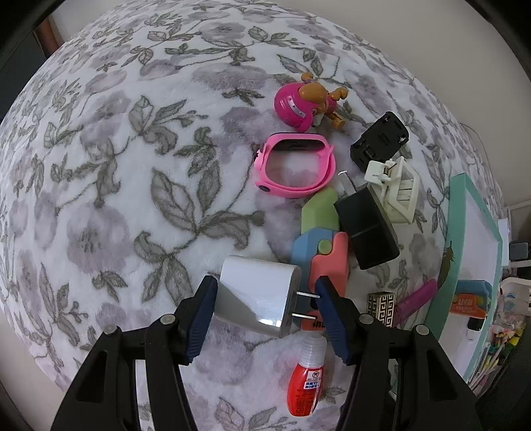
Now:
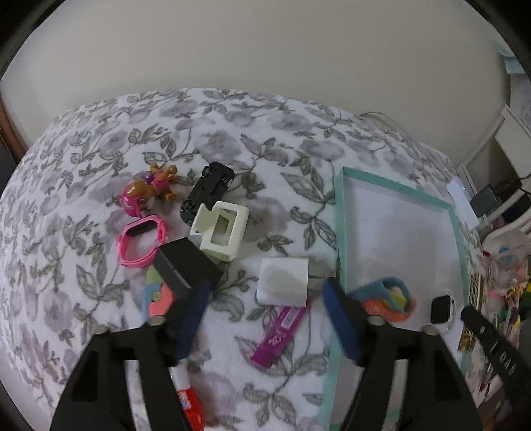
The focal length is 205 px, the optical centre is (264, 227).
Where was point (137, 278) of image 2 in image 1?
[278, 212]
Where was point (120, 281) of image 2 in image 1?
[248, 211]
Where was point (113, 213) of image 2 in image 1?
[237, 109]
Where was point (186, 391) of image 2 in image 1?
[321, 368]
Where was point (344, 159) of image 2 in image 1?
[455, 162]
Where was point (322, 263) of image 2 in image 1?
[437, 248]
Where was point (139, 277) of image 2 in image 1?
[281, 211]
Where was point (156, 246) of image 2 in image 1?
[325, 177]
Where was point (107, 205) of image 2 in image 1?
[224, 95]
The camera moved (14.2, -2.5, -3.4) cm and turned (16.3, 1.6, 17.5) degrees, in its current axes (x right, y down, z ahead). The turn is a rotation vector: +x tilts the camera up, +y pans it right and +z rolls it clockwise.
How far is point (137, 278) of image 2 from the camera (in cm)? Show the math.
Same point in image 1: (278, 212)
Lens distortion: too large to triangulate
Depth ≈ 18.0 cm
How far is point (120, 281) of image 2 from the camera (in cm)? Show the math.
Same point in image 1: (248, 211)
Lens distortion: too large to triangulate
Depth ≈ 17.5 cm
